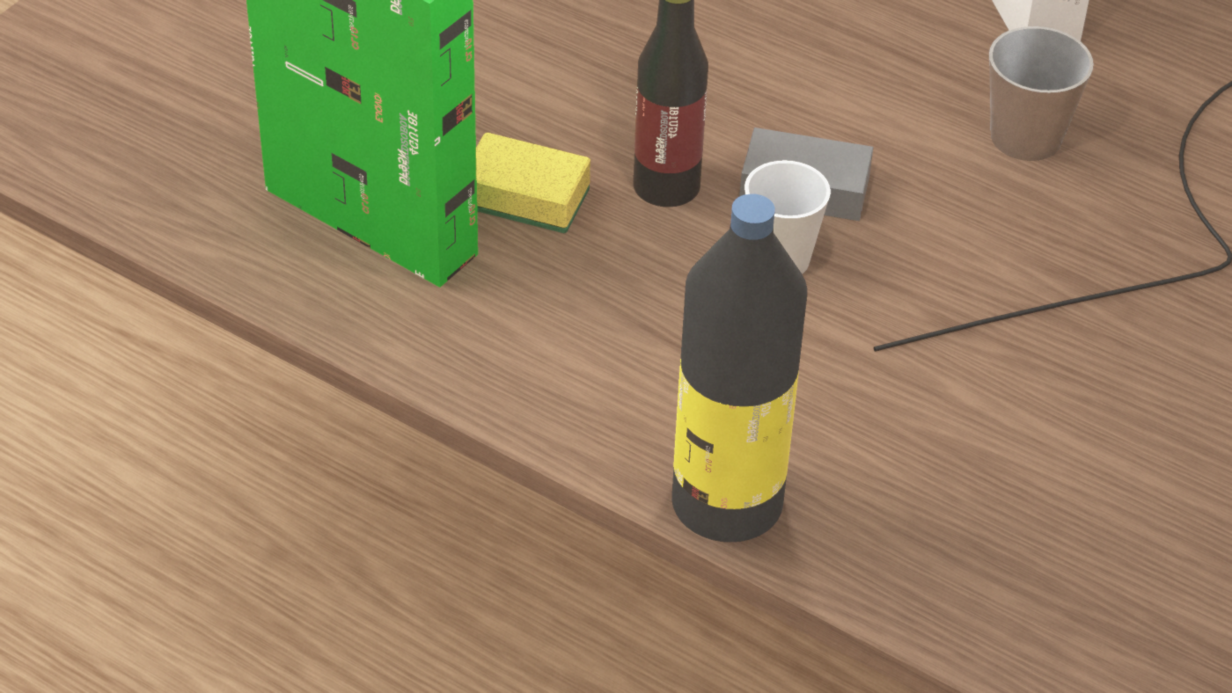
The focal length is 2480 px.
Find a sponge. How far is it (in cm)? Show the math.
Location: (530, 182)
Endpoints: (477, 170), (584, 197)
Apparent size = √((584 - 477)² + (197 - 170)²) = 110 px
Real size ≈ 9.6 cm
Distance from the camera = focal length · real size / apparent size = 2480 · 9.6 / 110 = 216.4 cm
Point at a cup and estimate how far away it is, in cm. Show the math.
Location: (1035, 90)
Endpoints: (1041, 26), (1041, 159)
Apparent size = 159 - 26 = 133 px
Real size ≈ 11.9 cm
Distance from the camera = focal length · real size / apparent size = 2480 · 11.9 / 133 = 221.9 cm
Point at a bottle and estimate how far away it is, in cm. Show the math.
Location: (738, 379)
Endpoints: (681, 364), (798, 371)
Apparent size = √((798 - 681)² + (371 - 364)²) = 117 px
Real size ≈ 8.6 cm
Distance from the camera = focal length · real size / apparent size = 2480 · 8.6 / 117 = 182.3 cm
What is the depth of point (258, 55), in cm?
206.4
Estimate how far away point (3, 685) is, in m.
2.631
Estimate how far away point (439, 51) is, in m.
1.925
